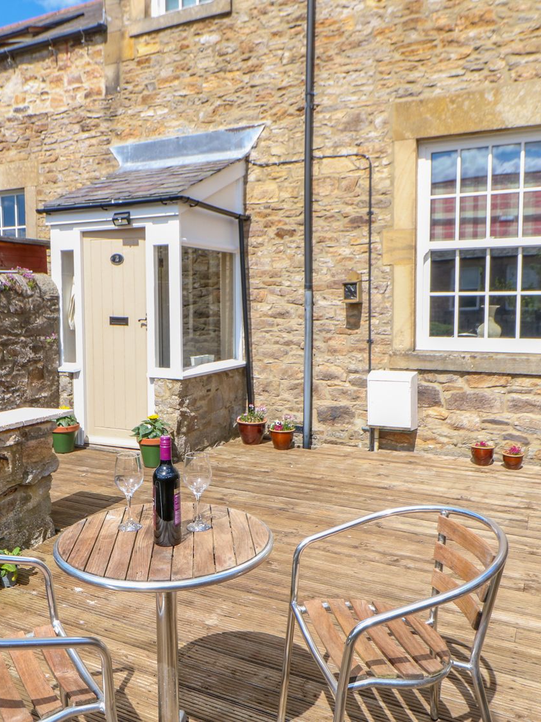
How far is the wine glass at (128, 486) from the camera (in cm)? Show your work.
Endpoints: (128, 451), (128, 531)
True size ≈ 29.4 cm
Size in the image = 531 − 451 = 80 px
Focal length ≈ 640 px
Distance = focal length × true size / size in the image = 640 × 29.4 / 80 = 235.2 cm
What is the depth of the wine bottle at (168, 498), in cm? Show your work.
Endpoints: (167, 435), (166, 546)
True size ≈ 36.4 cm
Size in the image = √((167 − 166)² + (546 − 435)²) = 111 px
Distance = focal length × true size / size in the image = 640 × 36.4 / 111 = 209.9 cm
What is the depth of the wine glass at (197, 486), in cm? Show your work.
Endpoints: (197, 452), (197, 531)
True size ≈ 28.9 cm
Size in the image = 531 − 452 = 79 px
Distance = focal length × true size / size in the image = 640 × 28.9 / 79 = 234.1 cm
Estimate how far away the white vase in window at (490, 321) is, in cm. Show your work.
Endpoints: (489, 305), (489, 337)
True size ≈ 30.4 cm
Size in the image = 337 − 305 = 32 px
Distance = focal length × true size / size in the image = 640 × 30.4 / 32 = 608.0 cm
